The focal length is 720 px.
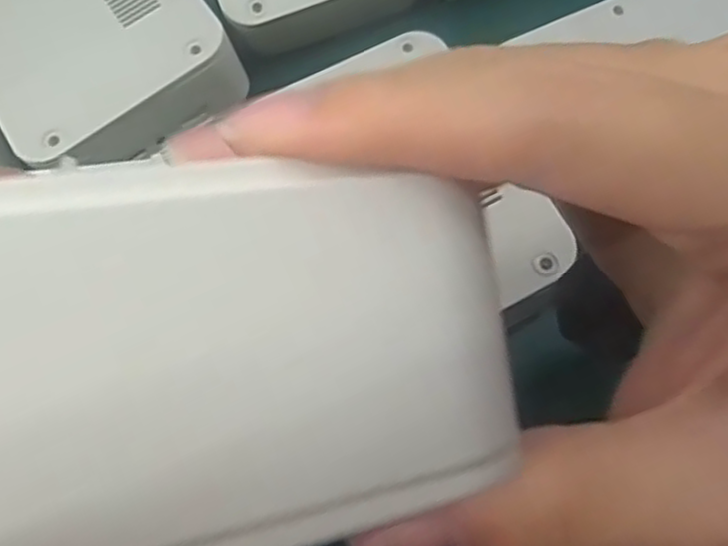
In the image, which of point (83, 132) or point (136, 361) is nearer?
point (136, 361)

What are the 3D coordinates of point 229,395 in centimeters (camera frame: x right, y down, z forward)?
(-1.5, 1.3, 8.8)

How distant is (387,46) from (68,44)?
0.452ft

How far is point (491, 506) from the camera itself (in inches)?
4.02

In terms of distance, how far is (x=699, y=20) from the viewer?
0.297 metres

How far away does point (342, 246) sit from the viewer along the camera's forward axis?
91 millimetres

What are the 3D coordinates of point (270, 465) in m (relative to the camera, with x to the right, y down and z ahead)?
(-0.011, 0.021, 0.089)

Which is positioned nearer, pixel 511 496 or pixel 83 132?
pixel 511 496

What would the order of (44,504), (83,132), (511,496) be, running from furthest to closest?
(83,132) → (511,496) → (44,504)

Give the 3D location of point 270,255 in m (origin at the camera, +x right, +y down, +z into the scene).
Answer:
(-0.011, -0.003, 0.089)

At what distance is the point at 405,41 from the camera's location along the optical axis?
12.05 inches

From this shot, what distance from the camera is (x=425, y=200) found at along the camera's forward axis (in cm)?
9.3

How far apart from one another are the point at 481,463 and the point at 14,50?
29.7 centimetres

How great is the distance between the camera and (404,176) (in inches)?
3.62

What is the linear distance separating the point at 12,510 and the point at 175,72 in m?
0.245

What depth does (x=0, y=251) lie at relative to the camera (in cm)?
7.9

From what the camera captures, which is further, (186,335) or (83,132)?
(83,132)

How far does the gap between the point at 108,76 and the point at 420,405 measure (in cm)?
25.6

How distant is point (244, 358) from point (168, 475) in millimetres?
14

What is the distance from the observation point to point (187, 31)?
0.301m

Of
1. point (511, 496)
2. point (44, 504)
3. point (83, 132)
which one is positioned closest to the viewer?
point (44, 504)

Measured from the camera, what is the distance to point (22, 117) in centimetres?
29.9

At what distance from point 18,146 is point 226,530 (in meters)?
0.257
